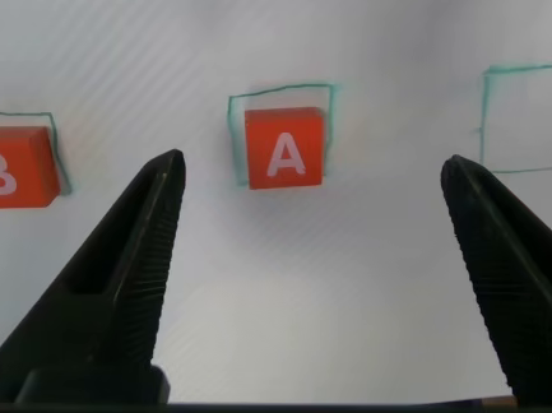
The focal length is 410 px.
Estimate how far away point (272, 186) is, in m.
0.168
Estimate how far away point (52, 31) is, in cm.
14.9
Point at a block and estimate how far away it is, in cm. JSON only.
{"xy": [0, 156], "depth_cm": 15.2}
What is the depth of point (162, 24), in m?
0.152
